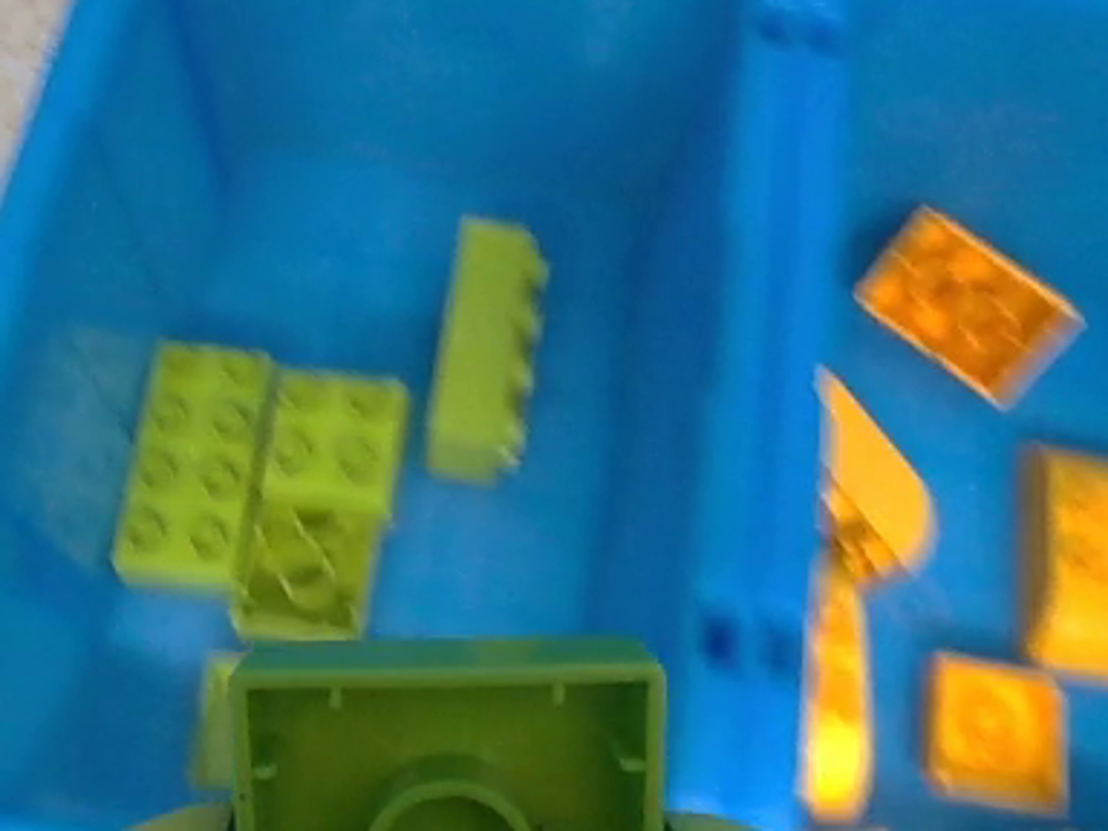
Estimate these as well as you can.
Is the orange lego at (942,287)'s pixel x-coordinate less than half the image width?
No

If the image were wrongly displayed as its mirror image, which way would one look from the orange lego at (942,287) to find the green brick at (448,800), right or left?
Right

